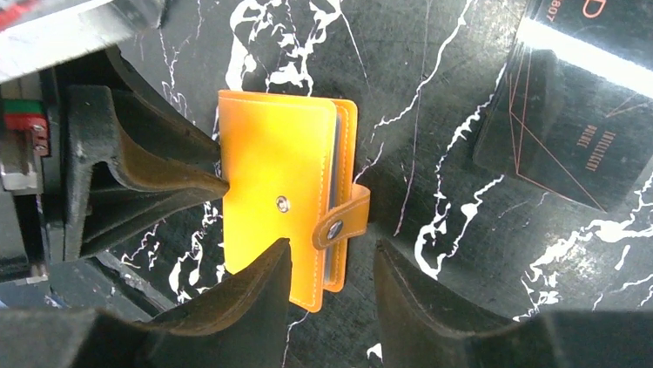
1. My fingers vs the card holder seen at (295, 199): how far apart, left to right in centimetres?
left 1.7
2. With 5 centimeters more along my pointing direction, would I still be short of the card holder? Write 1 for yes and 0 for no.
0
